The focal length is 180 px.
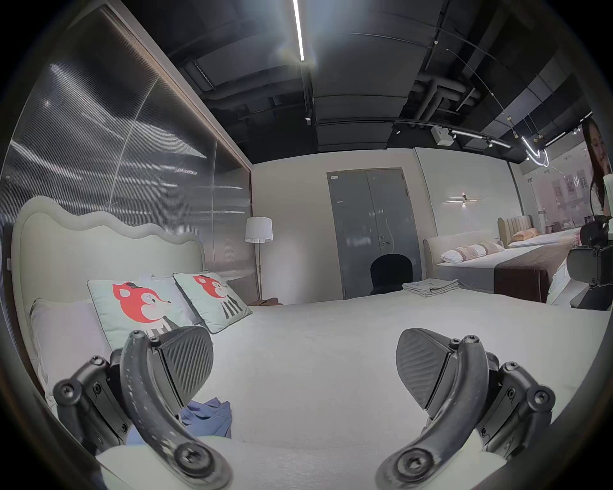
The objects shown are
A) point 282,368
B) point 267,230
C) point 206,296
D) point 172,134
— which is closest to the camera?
point 282,368

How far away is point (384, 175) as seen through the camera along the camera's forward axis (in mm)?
2952

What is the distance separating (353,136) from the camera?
2.68 meters

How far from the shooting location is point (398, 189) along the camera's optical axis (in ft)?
9.54

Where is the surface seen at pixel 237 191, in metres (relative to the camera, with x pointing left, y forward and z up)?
(1.068, 2.592, 0.813)

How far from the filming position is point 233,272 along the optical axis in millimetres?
2181

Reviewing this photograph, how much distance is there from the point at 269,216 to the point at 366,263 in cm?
181.6

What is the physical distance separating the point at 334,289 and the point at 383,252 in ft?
3.35

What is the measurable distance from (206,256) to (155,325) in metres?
1.32

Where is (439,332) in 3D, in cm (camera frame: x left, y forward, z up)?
(-46.7, 48.1, -31.0)

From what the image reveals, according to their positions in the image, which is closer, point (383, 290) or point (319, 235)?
point (383, 290)

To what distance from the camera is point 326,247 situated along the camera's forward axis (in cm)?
291.9

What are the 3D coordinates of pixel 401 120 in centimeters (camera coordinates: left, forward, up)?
(-147.5, 214.9, 193.4)

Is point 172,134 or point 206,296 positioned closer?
point 206,296

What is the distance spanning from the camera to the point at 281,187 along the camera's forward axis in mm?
3092

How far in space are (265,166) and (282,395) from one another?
3.46m

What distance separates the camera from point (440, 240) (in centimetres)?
254.3

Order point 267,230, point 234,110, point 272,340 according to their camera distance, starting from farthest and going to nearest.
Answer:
point 234,110 → point 267,230 → point 272,340

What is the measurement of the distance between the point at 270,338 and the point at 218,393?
1.270 ft

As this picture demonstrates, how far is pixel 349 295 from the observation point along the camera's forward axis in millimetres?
2836

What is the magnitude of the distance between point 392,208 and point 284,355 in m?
2.99

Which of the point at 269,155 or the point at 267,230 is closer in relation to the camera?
the point at 267,230

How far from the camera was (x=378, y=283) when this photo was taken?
1.91m
